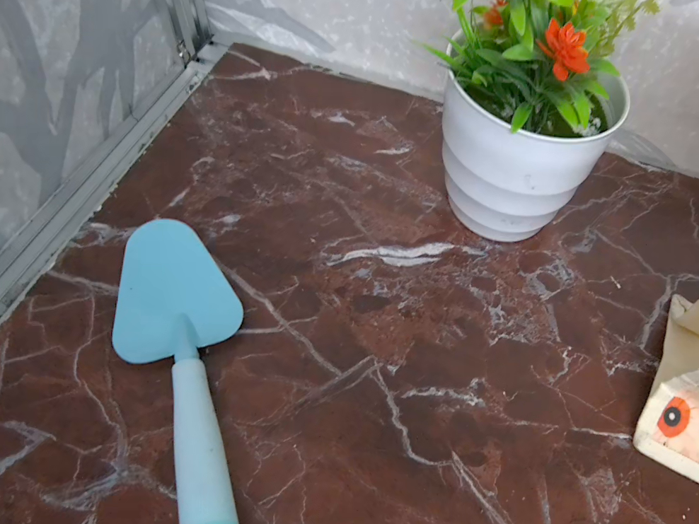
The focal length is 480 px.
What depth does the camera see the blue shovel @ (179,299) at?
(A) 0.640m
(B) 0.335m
(B)
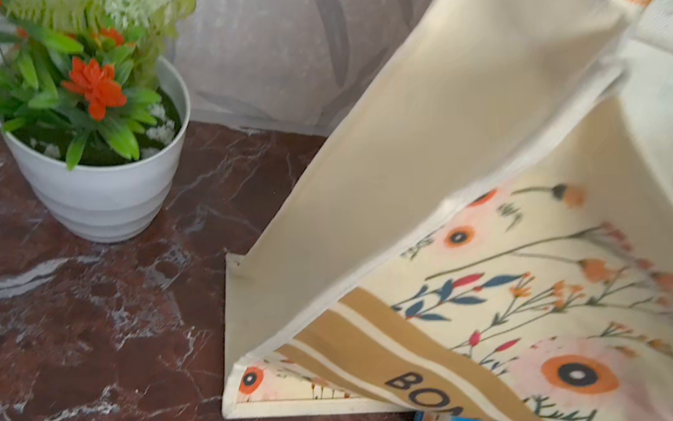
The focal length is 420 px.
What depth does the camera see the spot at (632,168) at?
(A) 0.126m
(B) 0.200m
(A)
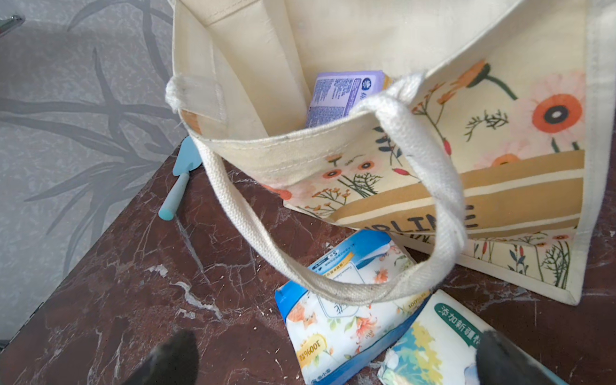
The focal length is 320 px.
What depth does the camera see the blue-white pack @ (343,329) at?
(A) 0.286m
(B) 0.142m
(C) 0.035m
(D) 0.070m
(A)
